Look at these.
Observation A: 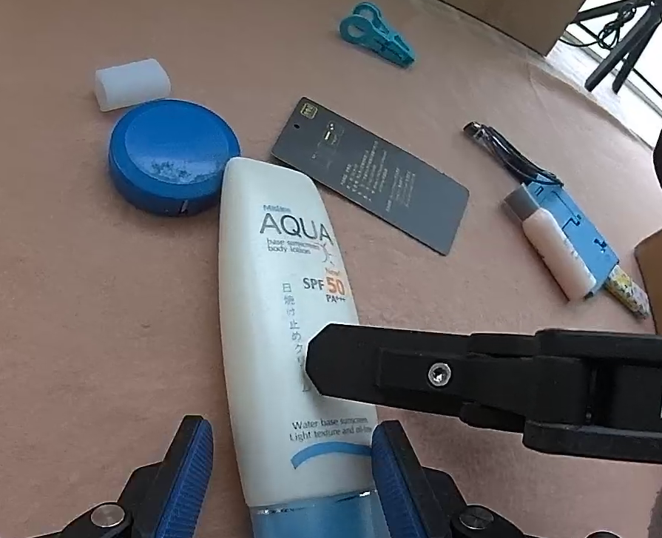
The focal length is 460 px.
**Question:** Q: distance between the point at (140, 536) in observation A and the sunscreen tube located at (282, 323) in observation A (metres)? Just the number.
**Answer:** 0.070

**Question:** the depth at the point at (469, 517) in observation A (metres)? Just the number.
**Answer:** 0.073

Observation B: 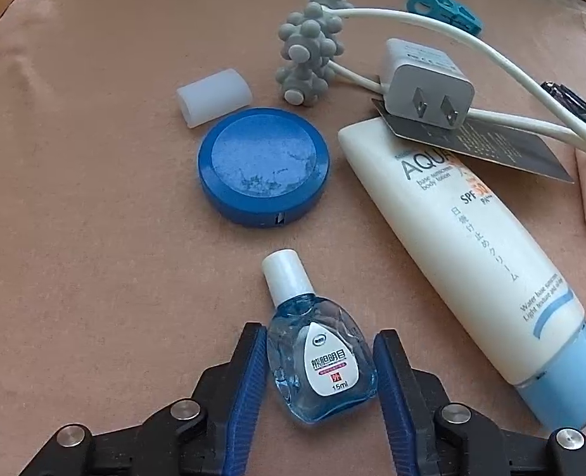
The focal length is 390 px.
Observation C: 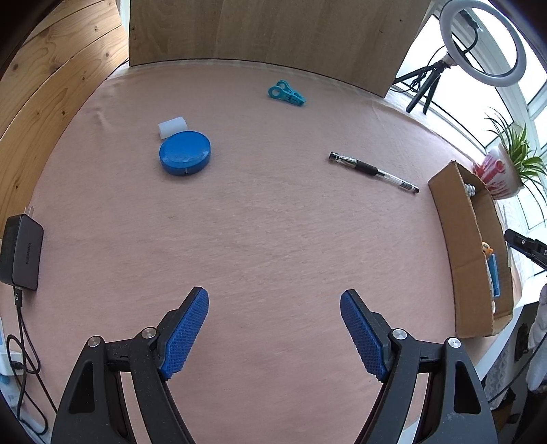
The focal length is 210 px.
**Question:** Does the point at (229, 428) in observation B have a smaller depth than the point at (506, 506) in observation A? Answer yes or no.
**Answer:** yes

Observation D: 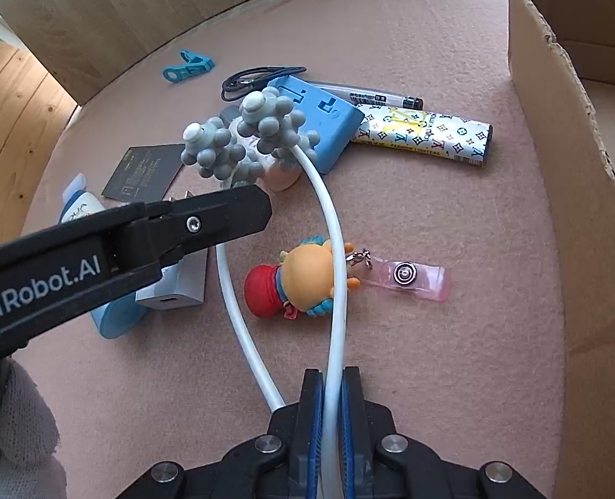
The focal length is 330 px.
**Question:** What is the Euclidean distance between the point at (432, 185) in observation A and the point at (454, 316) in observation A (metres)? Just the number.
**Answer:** 0.070

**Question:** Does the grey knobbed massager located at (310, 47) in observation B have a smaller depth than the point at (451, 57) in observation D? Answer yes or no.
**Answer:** yes

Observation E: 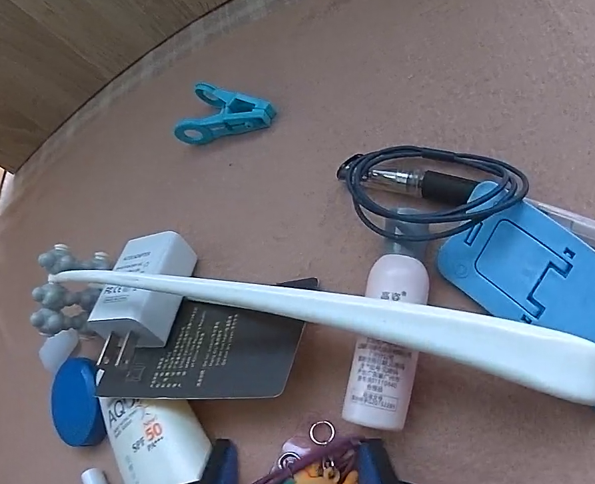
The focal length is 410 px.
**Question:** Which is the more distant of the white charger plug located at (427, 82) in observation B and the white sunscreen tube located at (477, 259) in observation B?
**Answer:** white charger plug

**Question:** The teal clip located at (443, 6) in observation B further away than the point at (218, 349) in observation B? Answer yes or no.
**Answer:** yes

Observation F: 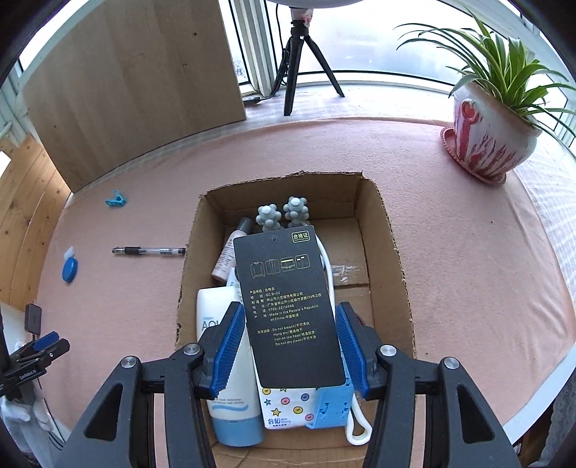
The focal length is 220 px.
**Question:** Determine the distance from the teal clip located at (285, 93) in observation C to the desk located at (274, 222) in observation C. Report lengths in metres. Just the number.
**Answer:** 0.191

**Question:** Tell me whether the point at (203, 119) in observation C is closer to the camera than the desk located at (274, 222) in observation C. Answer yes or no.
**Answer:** no

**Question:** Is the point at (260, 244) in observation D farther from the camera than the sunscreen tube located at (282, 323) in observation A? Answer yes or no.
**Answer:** yes

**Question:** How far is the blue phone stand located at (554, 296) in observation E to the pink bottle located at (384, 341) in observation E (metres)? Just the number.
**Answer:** 0.054

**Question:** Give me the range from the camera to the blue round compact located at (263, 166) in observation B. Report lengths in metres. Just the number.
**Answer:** 0.141

